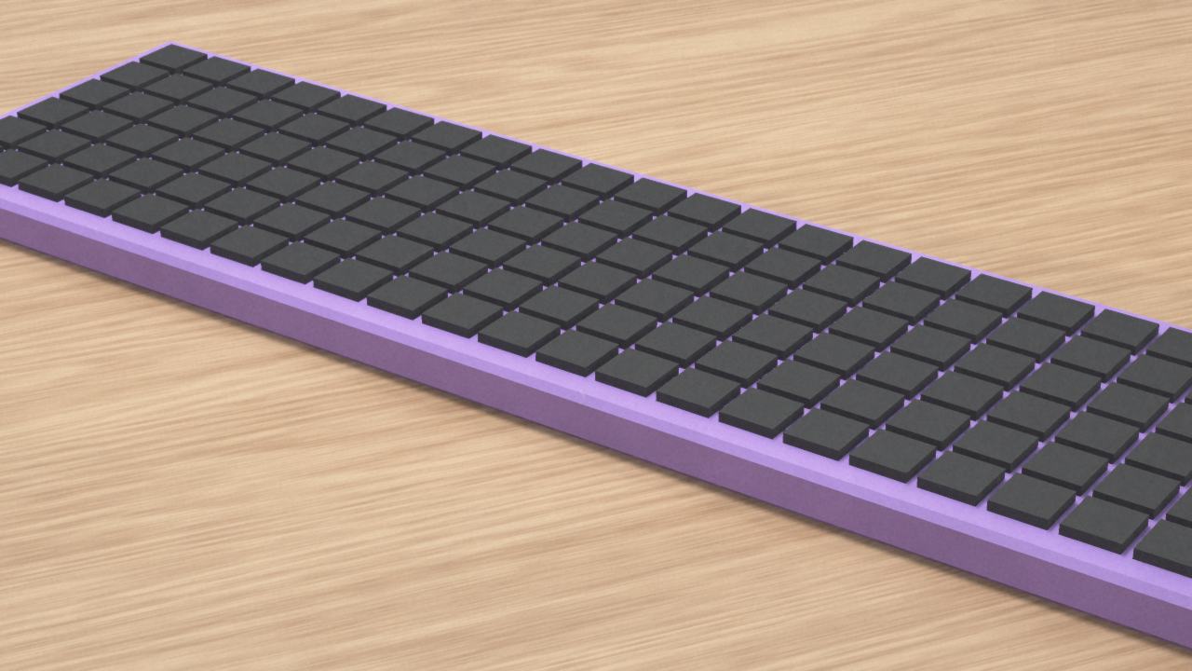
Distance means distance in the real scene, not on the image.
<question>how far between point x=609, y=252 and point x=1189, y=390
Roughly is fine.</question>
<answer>7 in</answer>
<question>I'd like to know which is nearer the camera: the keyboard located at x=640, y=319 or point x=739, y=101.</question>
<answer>the keyboard located at x=640, y=319</answer>
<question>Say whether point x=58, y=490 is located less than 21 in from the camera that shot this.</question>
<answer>no</answer>
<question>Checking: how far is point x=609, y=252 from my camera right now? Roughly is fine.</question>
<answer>30 in</answer>
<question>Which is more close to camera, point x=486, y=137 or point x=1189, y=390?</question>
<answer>point x=1189, y=390</answer>
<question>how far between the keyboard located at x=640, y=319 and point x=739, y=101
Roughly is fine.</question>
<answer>8 in</answer>
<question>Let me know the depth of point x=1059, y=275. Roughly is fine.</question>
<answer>31 in</answer>
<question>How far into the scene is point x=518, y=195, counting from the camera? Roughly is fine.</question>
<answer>31 in</answer>
